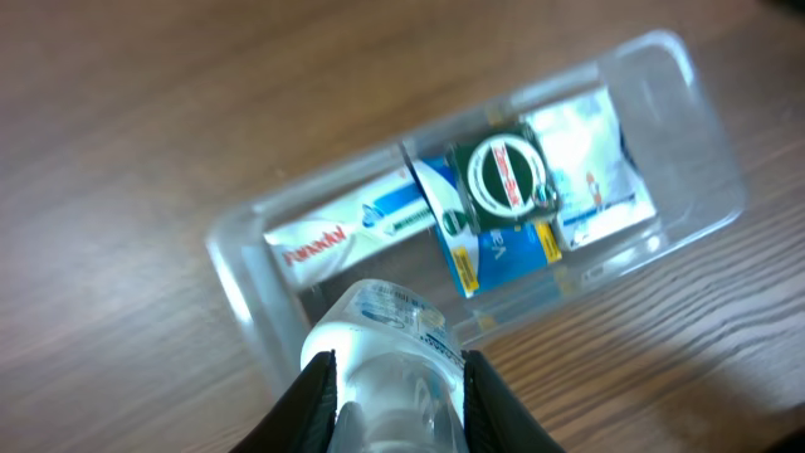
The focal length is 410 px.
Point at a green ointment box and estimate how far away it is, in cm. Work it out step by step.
Position in the image: (496, 161)
Edges: (487, 131), (518, 224)
Size in pixels = sqrt((518 - 487)^2 + (224 - 131)^2) = 98 px
Actual size ≈ 6.9 cm
Distance = focal length * actual size / size in pixels = 410 * 6.9 / 98 = 28.9 cm
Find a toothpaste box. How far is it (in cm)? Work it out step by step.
Position in the image: (379, 214)
Edges: (279, 264), (420, 195)
Size in pixels = sqrt((420 - 279)^2 + (264 - 195)^2) = 157 px
Actual size ≈ 11.7 cm
Distance = focal length * actual size / size in pixels = 410 * 11.7 / 157 = 30.6 cm
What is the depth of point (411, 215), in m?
0.307
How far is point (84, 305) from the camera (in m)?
0.320
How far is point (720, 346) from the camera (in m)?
0.354
